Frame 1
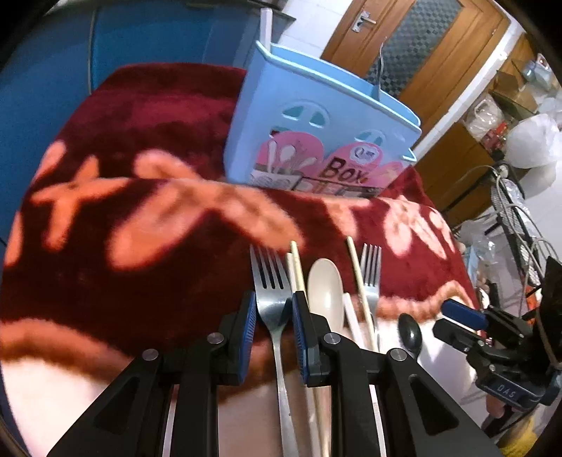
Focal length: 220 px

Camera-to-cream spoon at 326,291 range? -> Somewhere near 0.140 metres.
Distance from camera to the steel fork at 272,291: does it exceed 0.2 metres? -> No
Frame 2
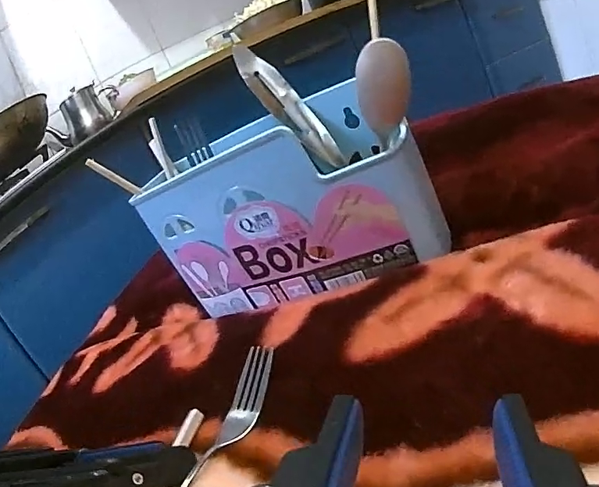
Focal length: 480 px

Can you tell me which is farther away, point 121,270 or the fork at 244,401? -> Point 121,270 is the more distant one.
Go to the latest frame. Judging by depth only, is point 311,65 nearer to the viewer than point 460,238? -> No
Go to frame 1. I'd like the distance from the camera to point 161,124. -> Looks like 0.179 metres.
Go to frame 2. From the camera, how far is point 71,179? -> Estimated at 0.734 metres.
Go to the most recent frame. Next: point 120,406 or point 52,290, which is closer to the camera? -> It's point 120,406.
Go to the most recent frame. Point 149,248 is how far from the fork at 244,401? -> Approximately 0.628 metres.
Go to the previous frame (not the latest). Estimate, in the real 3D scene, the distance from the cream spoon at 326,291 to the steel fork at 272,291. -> That's roughly 0.039 metres.
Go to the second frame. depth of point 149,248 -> Close to 0.813 metres.
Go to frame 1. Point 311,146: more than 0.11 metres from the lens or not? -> Yes
